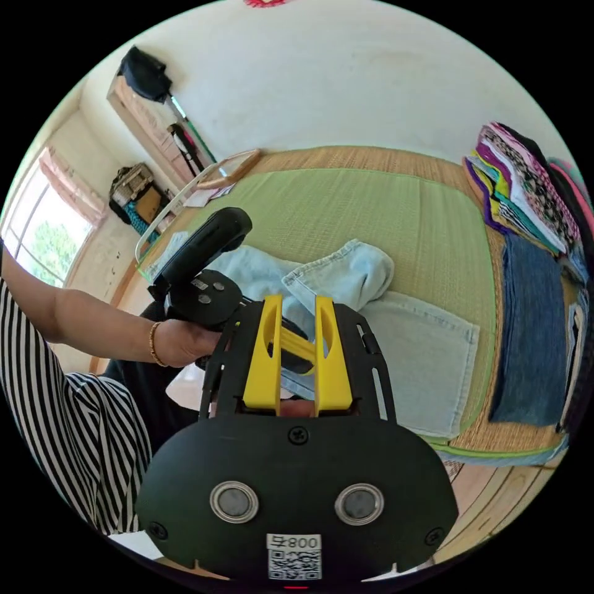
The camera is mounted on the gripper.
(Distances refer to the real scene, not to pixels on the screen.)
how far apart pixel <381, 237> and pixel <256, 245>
It's about 36.7 cm.
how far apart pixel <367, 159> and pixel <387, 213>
It's about 40.0 cm.
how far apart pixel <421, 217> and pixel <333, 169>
It's about 42.3 cm.
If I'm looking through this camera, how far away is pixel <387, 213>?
Roughly 43.2 cm from the viewpoint.
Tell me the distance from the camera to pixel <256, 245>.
It's roughly 51.6 cm from the lens.
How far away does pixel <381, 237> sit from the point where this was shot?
Approximately 40.6 cm.
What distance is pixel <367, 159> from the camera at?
Estimated at 57.8 cm.
